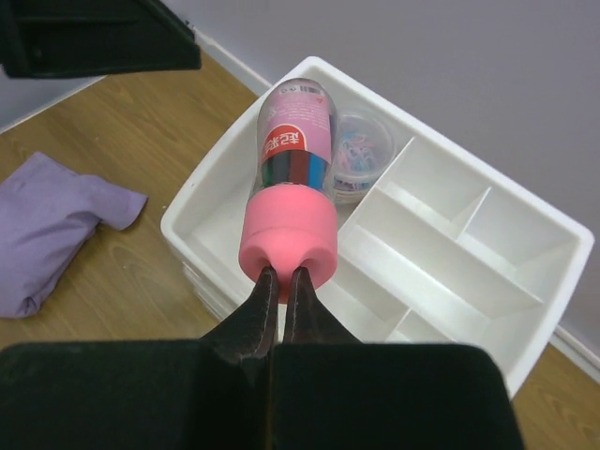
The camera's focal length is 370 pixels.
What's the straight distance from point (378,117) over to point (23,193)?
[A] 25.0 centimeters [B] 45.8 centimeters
[B] 45.8 centimeters
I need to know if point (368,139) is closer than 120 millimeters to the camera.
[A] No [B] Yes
[A] No
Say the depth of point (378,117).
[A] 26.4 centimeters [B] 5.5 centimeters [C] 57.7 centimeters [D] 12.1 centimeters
[A] 26.4 centimeters
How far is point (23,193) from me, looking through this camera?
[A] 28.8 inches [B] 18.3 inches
[B] 18.3 inches
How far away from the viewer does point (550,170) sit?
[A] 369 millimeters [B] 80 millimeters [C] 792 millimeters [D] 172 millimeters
[A] 369 millimeters
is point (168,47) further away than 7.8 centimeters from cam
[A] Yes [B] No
[A] Yes
